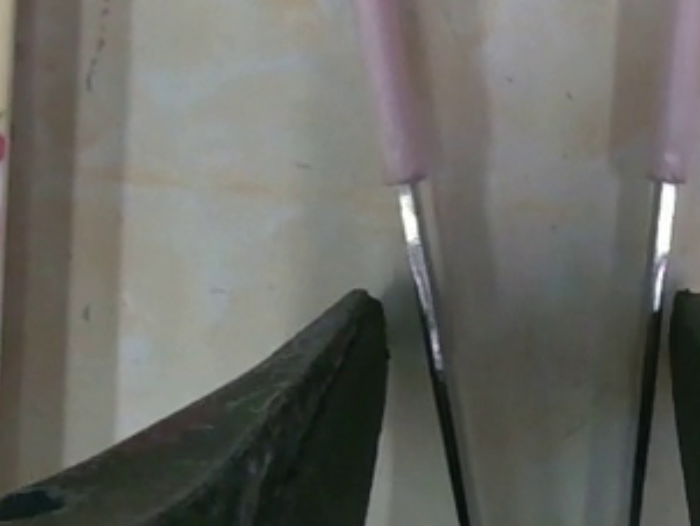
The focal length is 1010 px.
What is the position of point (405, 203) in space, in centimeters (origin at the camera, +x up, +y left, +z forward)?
(0.9, -0.9, 15.4)

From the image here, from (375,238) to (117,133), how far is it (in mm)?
42

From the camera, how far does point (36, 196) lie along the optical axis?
0.538ft

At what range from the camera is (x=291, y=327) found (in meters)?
0.16

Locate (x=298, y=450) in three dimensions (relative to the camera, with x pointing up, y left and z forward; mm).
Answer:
(-17, 4, 100)

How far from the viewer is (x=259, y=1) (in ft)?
0.52

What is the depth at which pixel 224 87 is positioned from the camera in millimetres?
159

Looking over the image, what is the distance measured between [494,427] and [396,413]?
0.01m

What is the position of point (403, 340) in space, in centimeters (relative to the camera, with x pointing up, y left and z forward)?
(-1.2, -0.9, 15.6)

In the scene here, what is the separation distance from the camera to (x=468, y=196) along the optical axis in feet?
0.50

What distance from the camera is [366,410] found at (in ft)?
0.44

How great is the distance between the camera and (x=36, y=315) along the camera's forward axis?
16.5 cm

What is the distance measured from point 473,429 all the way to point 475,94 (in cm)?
5.1

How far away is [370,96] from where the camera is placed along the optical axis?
0.508ft

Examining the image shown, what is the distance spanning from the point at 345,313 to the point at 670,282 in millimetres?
50

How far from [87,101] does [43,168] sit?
0.48 inches

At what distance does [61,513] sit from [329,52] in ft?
0.31

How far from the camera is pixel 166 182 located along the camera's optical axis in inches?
6.33
